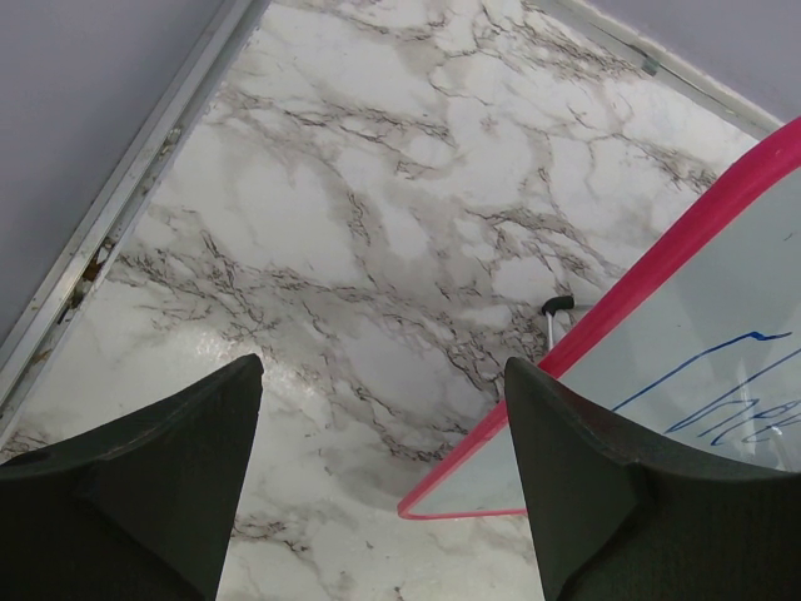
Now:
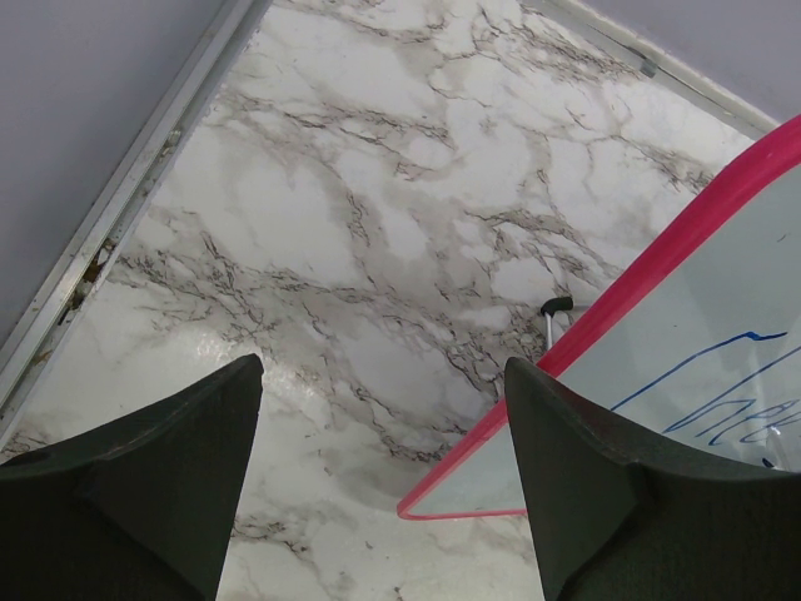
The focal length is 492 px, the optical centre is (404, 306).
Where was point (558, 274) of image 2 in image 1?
[559, 273]
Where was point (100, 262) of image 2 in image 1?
[100, 260]
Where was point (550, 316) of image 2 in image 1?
[550, 315]
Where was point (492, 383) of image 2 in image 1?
[493, 383]
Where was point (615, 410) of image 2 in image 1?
[616, 410]
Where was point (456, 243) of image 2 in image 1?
[457, 242]
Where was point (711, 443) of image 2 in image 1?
[713, 444]
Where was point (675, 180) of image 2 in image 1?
[676, 179]
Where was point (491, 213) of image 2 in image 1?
[492, 212]
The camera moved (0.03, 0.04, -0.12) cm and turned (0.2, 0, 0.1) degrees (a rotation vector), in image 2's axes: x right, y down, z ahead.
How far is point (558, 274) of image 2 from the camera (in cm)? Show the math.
Same point in image 1: (559, 273)
Lens distortion: small
Without the rotation = (559, 273) rotated by (-0.2, 0, -0.1) degrees = (559, 274)
Disparity in x = 559 - 558 = 1 px, too small to triangulate
Depth ~ 39.1 cm
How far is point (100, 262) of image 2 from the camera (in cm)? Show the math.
Same point in image 1: (100, 260)
Lens distortion: small
Without the rotation = (100, 260) rotated by (-0.2, 0, -0.1) degrees = (100, 262)
Disparity in x = 100 - 100 = 0 px, too small to triangulate
Depth ~ 31.7 cm
